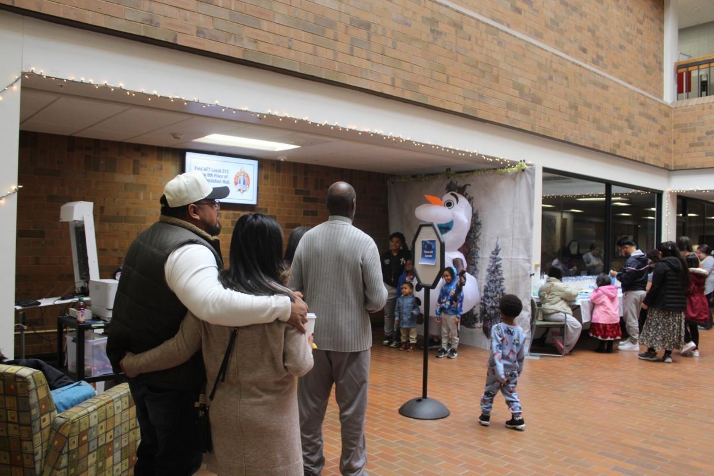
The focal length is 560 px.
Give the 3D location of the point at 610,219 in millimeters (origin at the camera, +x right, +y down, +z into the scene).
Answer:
(4629, -343, 10258)

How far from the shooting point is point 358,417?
10.5 feet

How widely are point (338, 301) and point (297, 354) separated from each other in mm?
1197

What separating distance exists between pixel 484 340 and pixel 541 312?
3.00ft

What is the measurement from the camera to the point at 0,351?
338 cm

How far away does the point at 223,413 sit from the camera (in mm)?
2031

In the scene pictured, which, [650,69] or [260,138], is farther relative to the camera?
[650,69]

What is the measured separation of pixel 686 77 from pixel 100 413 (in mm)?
12901

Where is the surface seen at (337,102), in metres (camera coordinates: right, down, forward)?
(-0.20, -1.38, 5.69)

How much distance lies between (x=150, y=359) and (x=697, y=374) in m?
7.13

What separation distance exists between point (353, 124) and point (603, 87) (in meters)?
5.81

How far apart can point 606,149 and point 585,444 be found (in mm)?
6544

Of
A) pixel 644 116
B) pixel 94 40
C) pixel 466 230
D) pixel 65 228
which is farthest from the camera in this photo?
pixel 644 116

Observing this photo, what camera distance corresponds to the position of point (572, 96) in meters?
8.84

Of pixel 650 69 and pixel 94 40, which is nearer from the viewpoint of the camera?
pixel 94 40

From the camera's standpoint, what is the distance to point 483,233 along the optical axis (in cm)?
845

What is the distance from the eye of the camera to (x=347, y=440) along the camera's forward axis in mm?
3219

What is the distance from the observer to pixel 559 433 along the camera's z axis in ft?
15.2

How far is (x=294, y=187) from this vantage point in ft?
27.9

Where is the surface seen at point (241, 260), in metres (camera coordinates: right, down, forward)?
(-0.43, 0.08, 2.08)

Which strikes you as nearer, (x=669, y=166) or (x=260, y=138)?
(x=260, y=138)

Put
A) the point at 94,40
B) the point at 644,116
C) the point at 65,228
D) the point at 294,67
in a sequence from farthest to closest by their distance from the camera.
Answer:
the point at 644,116 → the point at 65,228 → the point at 294,67 → the point at 94,40

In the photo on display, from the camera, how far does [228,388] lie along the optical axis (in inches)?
79.7
